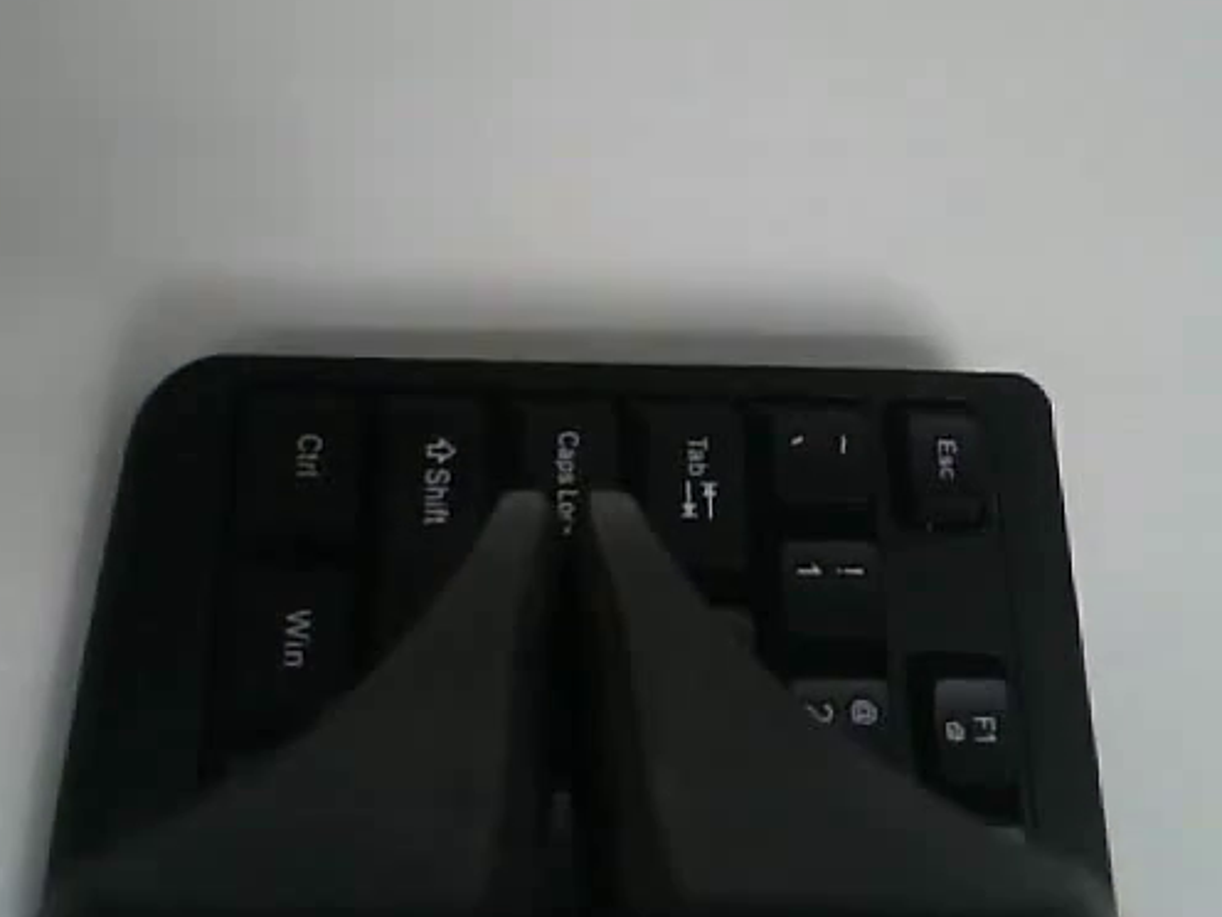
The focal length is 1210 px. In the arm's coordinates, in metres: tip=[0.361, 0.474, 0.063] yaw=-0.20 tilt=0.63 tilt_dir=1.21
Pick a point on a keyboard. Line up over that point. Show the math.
Keyboard: at (865, 526)
Spot straight below the gripper: (499, 641)
Gap right in the image ≈ 0.052 m
Gap up in the image ≈ 0.017 m
Image right, in the arm's axes = (cos(yaw), sin(yaw)) = (cos(-0.20), sin(-0.20)) = (0.980, -0.199)
Image up, in the arm's axes = (-sin(yaw), cos(yaw)) = (0.199, 0.980)
Move = gap right × image right + gap up × image up = 0.052 × (0.980, -0.199) + 0.017 × (0.199, 0.980) = (0.054, 0.006) m
Target = tip + move = (0.361, 0.474) + (0.054, 0.006) = (0.415, 0.480) m
Distance to move = √(0.054² + 0.006²) = 0.054 m
Lined up before the move (within 0.02 m)? 0.054 ≥ 0.02, so no
